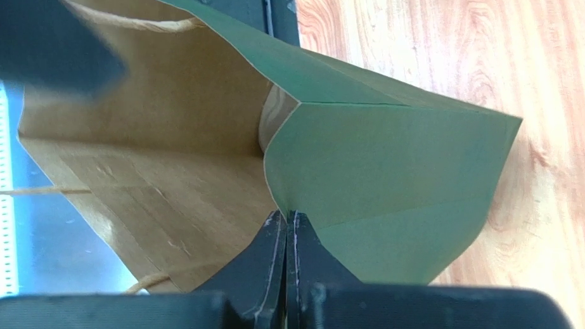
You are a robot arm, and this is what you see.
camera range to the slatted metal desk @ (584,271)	not in this picture
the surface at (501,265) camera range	359 mm
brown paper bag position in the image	(362,167)
